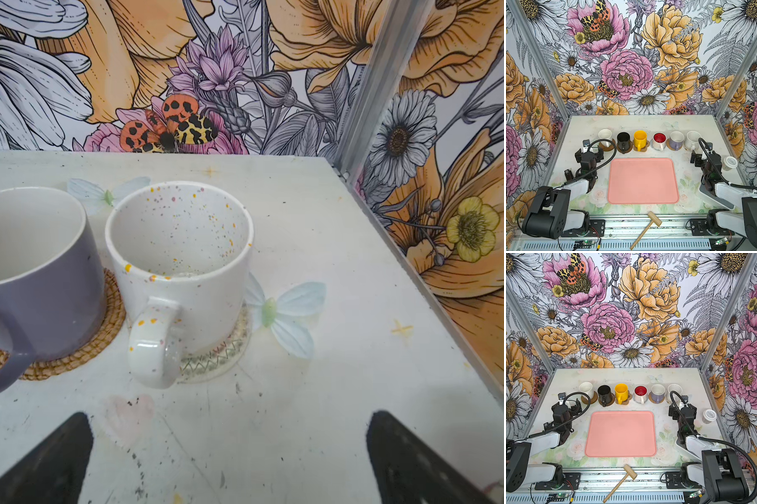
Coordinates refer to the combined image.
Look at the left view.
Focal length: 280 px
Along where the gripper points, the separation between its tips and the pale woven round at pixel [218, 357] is 10.4 cm.
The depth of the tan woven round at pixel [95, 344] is 21.9 cm.
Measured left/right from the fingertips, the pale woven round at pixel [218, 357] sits 1.0 cm to the left.
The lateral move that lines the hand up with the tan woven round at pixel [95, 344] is 10.6 cm to the left.
